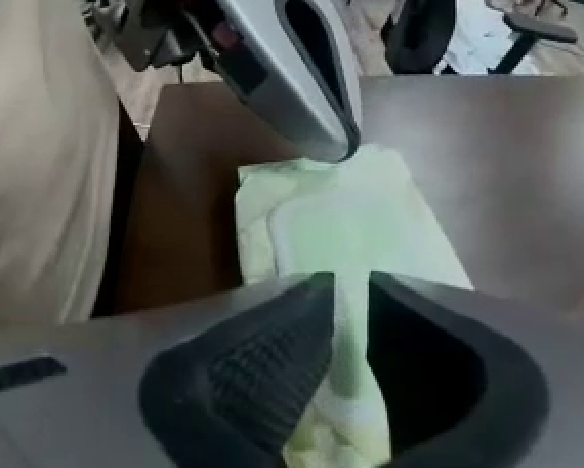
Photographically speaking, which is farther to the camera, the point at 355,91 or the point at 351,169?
the point at 351,169

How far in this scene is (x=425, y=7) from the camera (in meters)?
0.703

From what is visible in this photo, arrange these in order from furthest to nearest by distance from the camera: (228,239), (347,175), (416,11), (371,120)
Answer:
1. (416,11)
2. (371,120)
3. (228,239)
4. (347,175)

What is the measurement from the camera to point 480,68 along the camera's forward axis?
2.474ft

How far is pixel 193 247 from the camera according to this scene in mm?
219

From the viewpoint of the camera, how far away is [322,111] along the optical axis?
0.129 m

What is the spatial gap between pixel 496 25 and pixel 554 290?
1197mm

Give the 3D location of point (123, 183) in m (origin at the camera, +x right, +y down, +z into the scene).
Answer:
(-0.132, -0.032, 0.235)

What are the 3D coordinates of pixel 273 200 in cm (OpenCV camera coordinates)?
(-1.0, -1.8, 17.3)

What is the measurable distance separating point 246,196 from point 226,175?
0.077m

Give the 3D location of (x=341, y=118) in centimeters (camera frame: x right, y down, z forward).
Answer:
(2.3, -5.4, 13.8)

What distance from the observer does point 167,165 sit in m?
0.249

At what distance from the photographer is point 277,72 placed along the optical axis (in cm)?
11.4

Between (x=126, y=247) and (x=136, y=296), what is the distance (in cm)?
3.7

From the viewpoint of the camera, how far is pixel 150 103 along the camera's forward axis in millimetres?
1388

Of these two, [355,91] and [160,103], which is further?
[160,103]

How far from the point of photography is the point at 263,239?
6.50 inches

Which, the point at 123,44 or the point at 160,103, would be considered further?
the point at 160,103

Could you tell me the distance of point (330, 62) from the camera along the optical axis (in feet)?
0.473

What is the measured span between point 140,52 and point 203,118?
12.5 centimetres

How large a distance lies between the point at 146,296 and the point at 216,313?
0.475ft

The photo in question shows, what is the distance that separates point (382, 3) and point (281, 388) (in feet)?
8.686

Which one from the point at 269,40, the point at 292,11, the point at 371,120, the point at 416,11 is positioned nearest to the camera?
the point at 269,40
